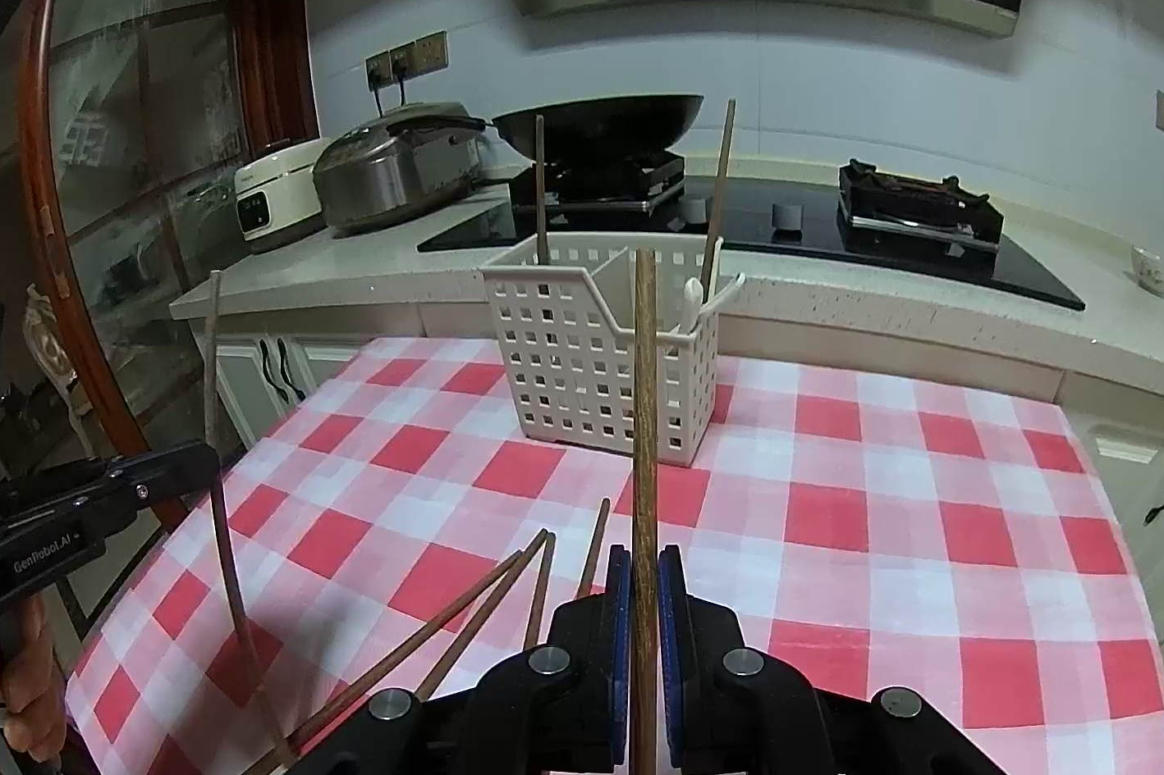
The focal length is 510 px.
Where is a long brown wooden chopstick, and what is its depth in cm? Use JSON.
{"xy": [373, 672], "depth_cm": 23.9}
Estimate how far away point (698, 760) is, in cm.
6.8
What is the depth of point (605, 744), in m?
0.066
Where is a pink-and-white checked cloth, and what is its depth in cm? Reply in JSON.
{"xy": [889, 532], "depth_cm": 30.0}
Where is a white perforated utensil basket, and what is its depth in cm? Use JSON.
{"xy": [565, 325], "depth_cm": 32.2}
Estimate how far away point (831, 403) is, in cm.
41.8
